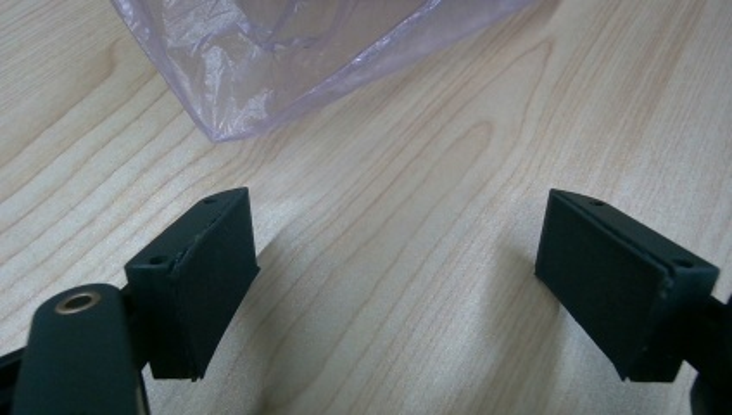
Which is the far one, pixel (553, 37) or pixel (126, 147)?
pixel (553, 37)
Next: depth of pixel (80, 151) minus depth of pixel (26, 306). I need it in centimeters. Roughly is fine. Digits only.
2
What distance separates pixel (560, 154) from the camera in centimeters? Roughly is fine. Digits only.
12
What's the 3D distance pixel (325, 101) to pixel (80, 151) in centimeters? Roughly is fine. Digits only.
8
